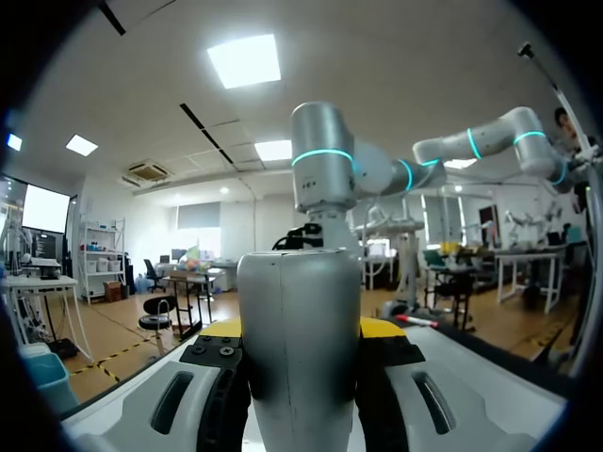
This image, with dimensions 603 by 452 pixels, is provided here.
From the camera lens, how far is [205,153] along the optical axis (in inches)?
111.69

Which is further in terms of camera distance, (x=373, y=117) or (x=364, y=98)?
(x=373, y=117)

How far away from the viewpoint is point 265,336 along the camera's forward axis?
0.221ft

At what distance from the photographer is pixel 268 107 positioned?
2.007 metres

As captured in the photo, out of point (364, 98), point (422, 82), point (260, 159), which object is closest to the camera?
point (422, 82)

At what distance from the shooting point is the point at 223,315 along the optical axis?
2914mm

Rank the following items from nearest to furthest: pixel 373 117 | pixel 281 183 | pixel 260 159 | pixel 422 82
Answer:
pixel 422 82
pixel 373 117
pixel 260 159
pixel 281 183

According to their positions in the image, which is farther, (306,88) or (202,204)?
(202,204)

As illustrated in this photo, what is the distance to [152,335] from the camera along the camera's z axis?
159.4 centimetres

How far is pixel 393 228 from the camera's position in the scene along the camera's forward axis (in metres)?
1.708

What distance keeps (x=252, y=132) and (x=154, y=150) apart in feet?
5.579

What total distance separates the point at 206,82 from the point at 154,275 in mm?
4470

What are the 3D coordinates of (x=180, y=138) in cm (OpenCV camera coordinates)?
(-183.8, -138.0, 225.8)

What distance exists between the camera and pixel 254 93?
1730 millimetres

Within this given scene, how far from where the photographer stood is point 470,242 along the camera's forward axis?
354.2 centimetres

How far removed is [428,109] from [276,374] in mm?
2875

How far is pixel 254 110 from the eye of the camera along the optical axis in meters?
2.027

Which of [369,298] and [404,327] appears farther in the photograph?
[369,298]

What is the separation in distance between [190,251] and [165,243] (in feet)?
12.637

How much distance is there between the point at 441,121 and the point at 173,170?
4718 millimetres

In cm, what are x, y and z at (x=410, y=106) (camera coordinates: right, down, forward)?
(129.4, -157.2, 186.7)

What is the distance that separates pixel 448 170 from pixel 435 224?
1.309 metres

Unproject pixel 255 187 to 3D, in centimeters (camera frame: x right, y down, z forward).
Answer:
(-115.6, -104.1, 440.9)
